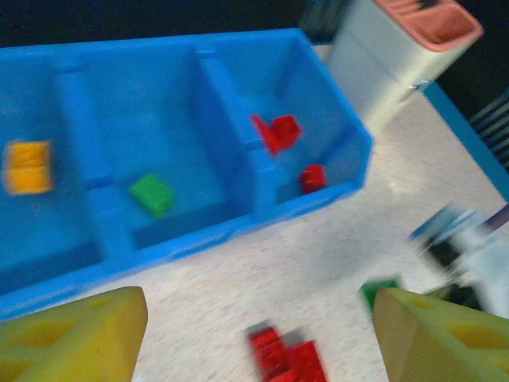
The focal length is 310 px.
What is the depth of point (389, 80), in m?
0.385
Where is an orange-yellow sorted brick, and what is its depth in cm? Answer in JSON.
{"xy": [28, 167], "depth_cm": 31.7}
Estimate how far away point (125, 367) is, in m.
0.081
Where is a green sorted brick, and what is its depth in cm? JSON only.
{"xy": [151, 193], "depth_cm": 35.2}
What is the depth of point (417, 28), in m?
0.365
